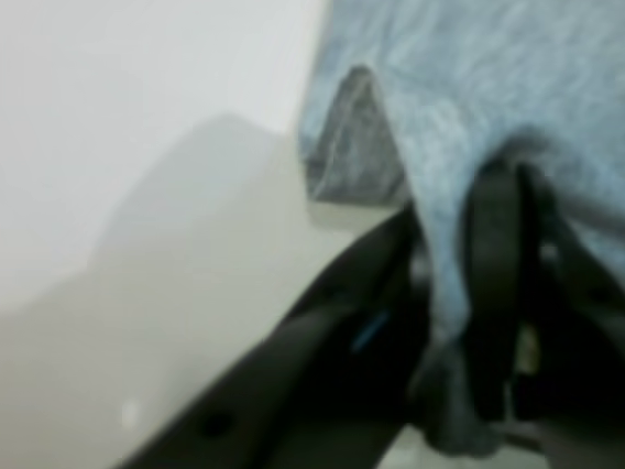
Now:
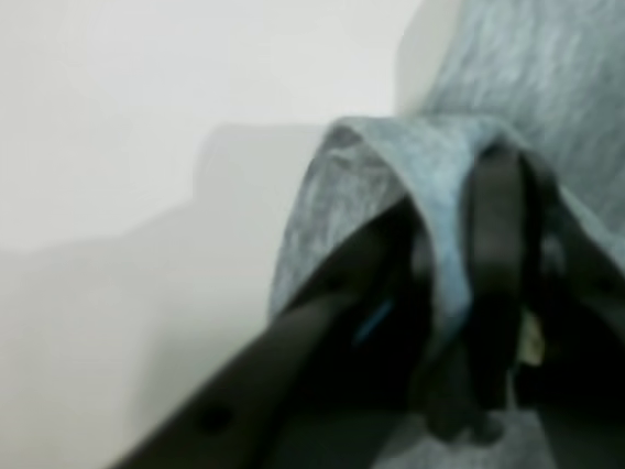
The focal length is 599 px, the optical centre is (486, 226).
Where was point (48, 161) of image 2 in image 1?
out of view
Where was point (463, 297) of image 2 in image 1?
moved
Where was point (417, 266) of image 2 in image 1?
on the gripper
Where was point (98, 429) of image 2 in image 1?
out of view
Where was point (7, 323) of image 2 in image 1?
out of view
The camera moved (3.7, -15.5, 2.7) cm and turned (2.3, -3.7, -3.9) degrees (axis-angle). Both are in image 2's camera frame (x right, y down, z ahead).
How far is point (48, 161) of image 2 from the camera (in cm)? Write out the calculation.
Match in image 1: out of view, so can't triangulate
Estimated depth: about 15.4 cm
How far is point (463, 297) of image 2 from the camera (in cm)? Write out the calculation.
Match in image 1: it moved, so can't triangulate
Estimated depth: about 9.8 cm
